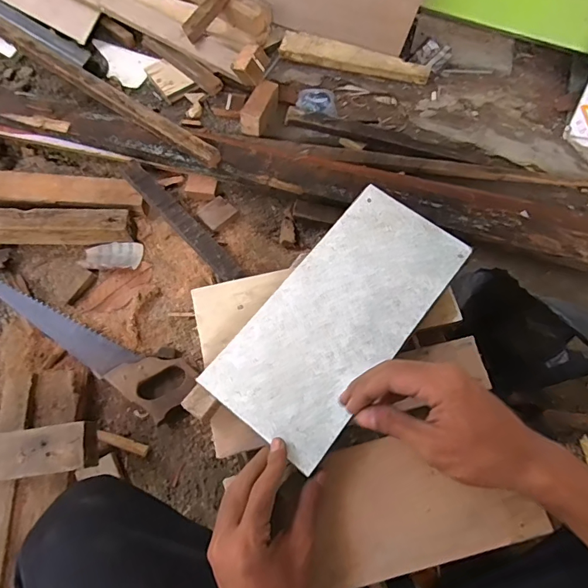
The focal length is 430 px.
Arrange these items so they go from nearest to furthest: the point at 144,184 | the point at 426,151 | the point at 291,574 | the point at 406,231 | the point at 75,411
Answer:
the point at 291,574, the point at 406,231, the point at 75,411, the point at 144,184, the point at 426,151

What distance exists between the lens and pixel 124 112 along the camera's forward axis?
778 mm

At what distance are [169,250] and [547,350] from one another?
2.097 feet

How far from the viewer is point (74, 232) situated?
724mm

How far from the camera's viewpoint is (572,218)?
2.603 ft

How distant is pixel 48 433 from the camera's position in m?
0.571

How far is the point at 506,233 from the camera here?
2.416 ft

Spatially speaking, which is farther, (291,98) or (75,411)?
(291,98)

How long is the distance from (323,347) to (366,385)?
0.093 meters

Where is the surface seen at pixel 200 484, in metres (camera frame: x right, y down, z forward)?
(-0.140, 0.284, 0.642)

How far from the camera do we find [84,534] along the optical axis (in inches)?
14.76

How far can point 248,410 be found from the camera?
1.271 ft

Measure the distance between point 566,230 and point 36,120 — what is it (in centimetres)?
98.1

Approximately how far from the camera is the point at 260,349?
0.412 m

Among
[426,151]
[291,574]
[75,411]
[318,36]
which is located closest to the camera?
[291,574]

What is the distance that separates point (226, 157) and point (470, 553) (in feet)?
2.195

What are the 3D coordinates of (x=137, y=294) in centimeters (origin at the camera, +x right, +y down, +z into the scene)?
(-26.5, 0.1, 73.2)

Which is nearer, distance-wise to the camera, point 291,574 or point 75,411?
point 291,574

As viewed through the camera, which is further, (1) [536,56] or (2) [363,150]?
(1) [536,56]

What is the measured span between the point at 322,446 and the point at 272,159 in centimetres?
54.6

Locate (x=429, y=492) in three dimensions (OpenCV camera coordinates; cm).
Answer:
(12.7, 18.6, 40.4)

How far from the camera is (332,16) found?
91.6 centimetres

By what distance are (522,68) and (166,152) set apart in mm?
789
